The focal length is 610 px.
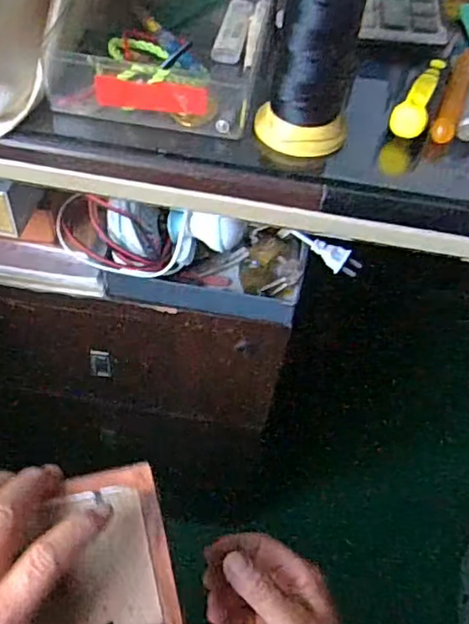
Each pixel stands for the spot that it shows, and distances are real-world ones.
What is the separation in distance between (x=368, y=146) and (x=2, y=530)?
1.129ft

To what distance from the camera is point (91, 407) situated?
0.709 m

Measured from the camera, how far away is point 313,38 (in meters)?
0.361

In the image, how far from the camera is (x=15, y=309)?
683mm

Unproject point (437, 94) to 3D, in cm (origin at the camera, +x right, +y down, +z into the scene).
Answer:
(13.0, -13.9, 41.6)

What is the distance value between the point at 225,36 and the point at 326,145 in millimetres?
131

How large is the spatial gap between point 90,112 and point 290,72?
5.27 inches

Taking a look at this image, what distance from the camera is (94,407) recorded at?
0.708 m

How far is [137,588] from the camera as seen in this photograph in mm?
368

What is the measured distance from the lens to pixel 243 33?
466 mm

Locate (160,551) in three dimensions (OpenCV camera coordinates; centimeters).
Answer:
(-4.8, 15.4, 37.2)

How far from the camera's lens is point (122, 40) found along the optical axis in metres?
0.453

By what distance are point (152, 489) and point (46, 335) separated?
0.372m

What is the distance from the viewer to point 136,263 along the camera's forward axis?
1.806ft

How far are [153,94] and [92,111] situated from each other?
0.163ft

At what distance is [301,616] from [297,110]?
1.101ft

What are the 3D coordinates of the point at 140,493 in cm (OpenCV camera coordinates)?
(-6.2, 11.7, 37.7)

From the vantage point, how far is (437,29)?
1.614 feet
